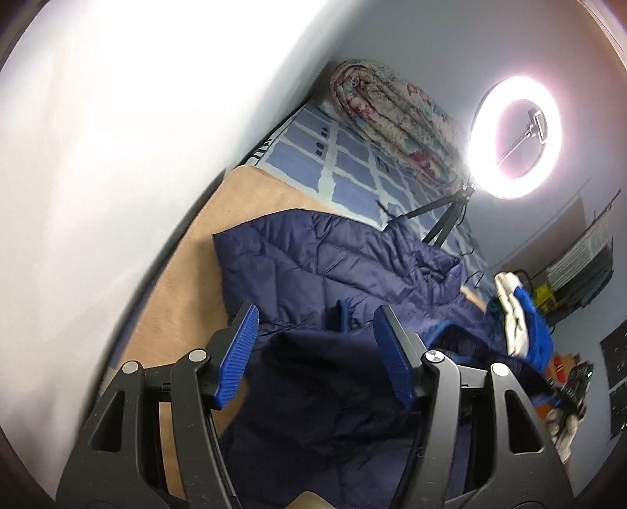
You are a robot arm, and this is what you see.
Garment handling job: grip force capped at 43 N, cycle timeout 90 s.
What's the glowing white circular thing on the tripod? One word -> Light
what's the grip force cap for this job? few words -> 43 N max
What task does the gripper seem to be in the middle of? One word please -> Folding
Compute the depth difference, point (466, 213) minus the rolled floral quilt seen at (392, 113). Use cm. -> 74.3 cm
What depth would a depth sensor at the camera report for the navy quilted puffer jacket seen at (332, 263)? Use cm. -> 28.5 cm
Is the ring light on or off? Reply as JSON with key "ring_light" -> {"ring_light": "on"}
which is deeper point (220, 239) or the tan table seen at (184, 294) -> Point (220, 239)
